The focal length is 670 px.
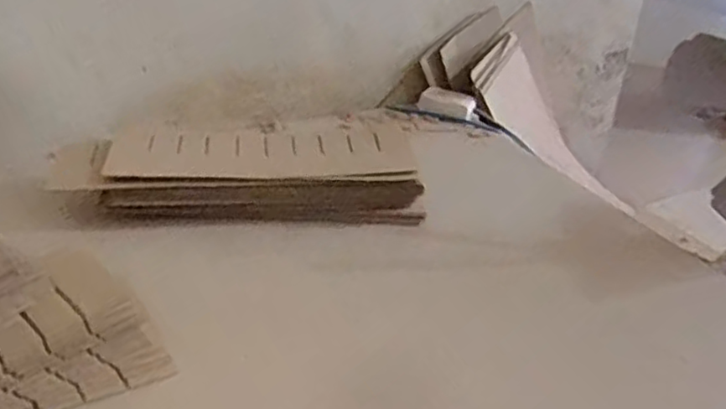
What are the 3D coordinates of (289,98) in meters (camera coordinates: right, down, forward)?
(-0.113, -0.163, 1.031)

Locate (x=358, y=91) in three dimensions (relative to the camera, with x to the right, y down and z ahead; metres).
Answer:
(-0.007, -0.180, 1.069)

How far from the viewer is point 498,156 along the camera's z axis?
0.976m

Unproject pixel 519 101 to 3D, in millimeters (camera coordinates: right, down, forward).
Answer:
(299, -196, 1280)

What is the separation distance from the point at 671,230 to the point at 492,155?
2.435ft

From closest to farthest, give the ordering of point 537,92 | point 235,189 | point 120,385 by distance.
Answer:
point 120,385 < point 235,189 < point 537,92

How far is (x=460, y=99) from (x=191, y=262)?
1.741ft

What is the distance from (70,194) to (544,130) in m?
0.886

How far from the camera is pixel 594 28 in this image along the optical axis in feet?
4.135

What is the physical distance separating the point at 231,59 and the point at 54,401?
0.577 metres

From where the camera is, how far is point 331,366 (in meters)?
0.802

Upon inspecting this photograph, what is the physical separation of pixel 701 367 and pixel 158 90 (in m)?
0.753

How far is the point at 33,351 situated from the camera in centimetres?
53.9

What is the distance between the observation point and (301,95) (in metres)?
1.037

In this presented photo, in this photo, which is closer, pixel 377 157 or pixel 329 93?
pixel 377 157

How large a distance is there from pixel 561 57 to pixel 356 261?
741 mm

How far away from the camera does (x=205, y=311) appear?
788 mm

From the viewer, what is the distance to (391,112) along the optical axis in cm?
108.4

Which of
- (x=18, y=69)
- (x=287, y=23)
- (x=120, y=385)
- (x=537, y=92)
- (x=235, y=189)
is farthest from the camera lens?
(x=537, y=92)

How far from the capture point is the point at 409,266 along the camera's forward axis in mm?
820

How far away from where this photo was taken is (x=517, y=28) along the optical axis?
1.181 metres

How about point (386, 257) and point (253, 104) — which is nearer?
point (386, 257)

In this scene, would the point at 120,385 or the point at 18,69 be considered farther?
the point at 18,69
